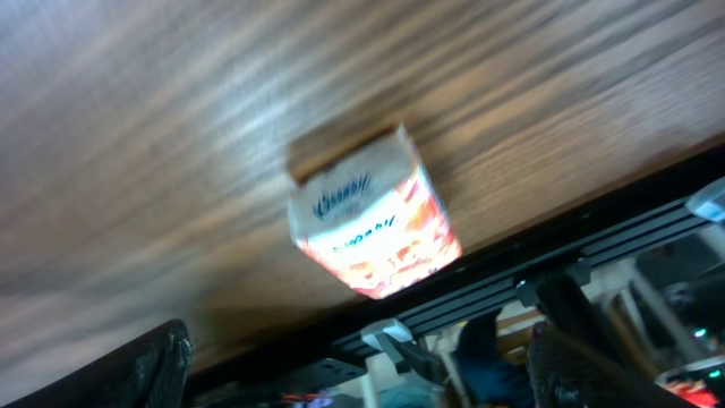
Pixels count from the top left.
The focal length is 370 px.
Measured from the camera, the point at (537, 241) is 0.218 meters away.
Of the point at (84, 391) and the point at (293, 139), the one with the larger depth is the point at (293, 139).
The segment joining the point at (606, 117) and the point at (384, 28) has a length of 0.112 meters.
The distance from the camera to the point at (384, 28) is 0.110 meters.
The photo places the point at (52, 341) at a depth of 0.215 meters.
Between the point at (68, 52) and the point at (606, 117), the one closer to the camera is the point at (68, 52).
